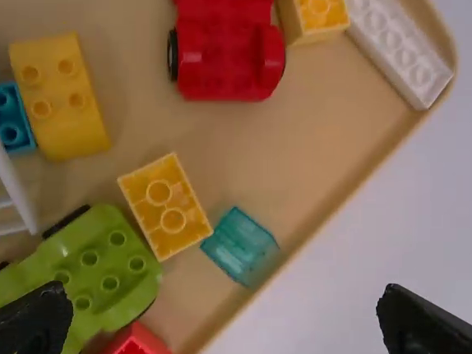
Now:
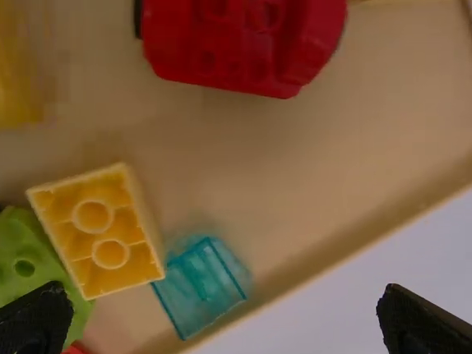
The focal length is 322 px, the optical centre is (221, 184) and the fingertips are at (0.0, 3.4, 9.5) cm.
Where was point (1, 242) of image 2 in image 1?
[99, 221]
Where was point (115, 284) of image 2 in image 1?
[179, 244]
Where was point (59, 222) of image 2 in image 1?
[138, 200]
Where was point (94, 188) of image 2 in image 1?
[158, 171]
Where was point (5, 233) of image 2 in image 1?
[101, 214]
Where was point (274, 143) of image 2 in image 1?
[264, 137]
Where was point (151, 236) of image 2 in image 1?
[199, 202]
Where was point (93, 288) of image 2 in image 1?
[164, 250]
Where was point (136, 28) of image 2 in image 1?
[173, 73]
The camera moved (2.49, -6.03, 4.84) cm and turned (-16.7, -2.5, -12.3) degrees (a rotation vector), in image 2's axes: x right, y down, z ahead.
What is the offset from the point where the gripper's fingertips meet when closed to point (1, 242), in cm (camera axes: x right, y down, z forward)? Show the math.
In image 1: (99, 221)
Lens distortion: small
Corrected for the turn = (99, 221) rotated by (16.7, 2.5, 12.3) degrees = (118, 101)
Parallax in y = 101 − 242 = -141 px
Pixels from centre = 101 − 184 = -83 px
Depth = (focal length × move down − pixels from centre × move ahead) ÷ parallax = (322 × (-6.03) − (-83) × 4.84) ÷ (-141) = (-1941.66 − (-401.72)) ÷ (-141) = -1539.94 ÷ (-141) = 10.9 cm
Right of the camera ≈ -7.6 cm
Down from the camera ≈ 2.0 cm
From the fingertips = (right, down, depth) − fingertips = (-7.6, 2.0, 10.9) − (0.0, 3.4, 9.5) = (-7.6, -1.4, 1.4) cm
If I closed now, would that point be between the fingertips? no
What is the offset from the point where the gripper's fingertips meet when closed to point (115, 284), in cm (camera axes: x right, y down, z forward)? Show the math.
In image 1: (179, 244)
Lens distortion: small
Corrected for the turn = (179, 244) rotated by (16.7, 2.5, 12.3) degrees = (192, 141)
Parallax in y = 141 − 284 = -143 px
Pixels from centre = 141 − 184 = -43 px
Depth = (focal length × move down − pixels from centre × move ahead) ÷ parallax = (322 × (-6.03) − (-43) × 4.84) ÷ (-143) = (-1941.66 − (-208.12)) ÷ (-143) = -1733.54 ÷ (-143) = 12.1 cm
Right of the camera = (x − centre x) × depth ÷ focal length = (115 − 221) × 12.1 ÷ 322 = -4.0 cm
Down from the camera = (y − centre y) × depth ÷ focal length = (284 − 184) × 12.1 ÷ 322 = 3.8 cm
From the fingertips = (right, down, depth) − fingertips = (-4.0, 3.8, 12.1) − (0.0, 3.4, 9.5) = (-4.0, 0.4, 2.6) cm
If I closed now, would that point be between the fingertips? no
